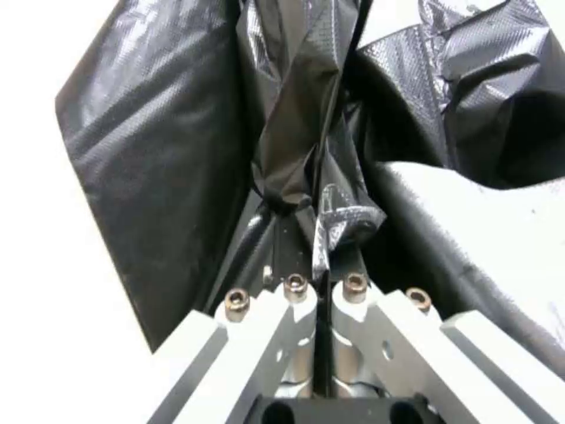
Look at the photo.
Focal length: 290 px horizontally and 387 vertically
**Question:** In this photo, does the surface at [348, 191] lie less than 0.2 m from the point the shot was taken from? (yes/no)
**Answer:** yes

